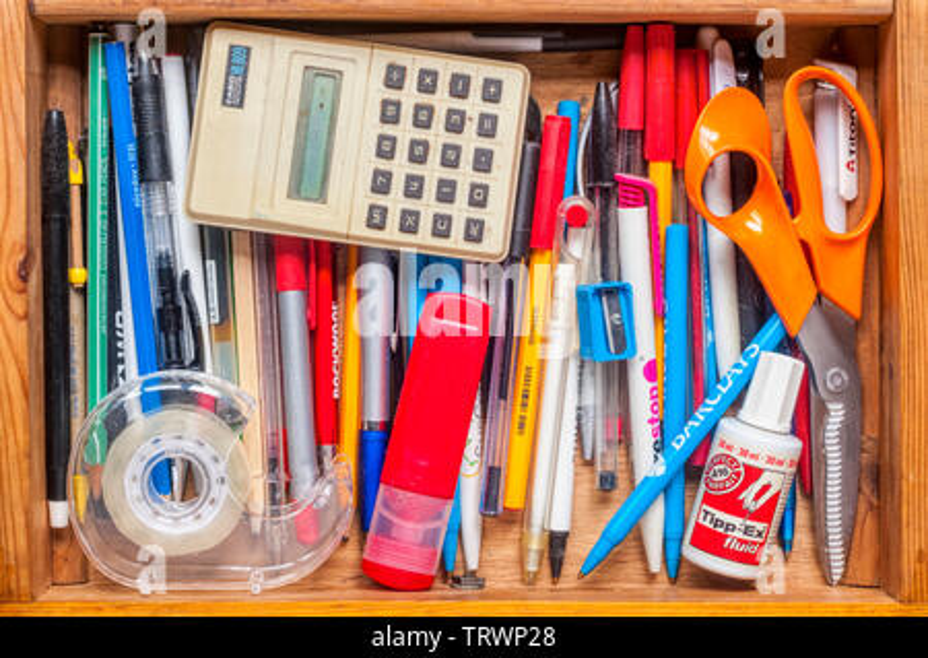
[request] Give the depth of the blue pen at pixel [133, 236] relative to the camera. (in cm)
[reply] about 56.6 centimetres
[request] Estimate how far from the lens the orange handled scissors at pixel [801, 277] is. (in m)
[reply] about 0.561 metres
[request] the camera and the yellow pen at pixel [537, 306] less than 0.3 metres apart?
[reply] no
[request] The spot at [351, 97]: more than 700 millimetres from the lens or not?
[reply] no
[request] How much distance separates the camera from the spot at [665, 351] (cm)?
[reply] about 57.6 centimetres
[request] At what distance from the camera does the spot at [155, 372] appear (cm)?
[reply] about 56.8 centimetres
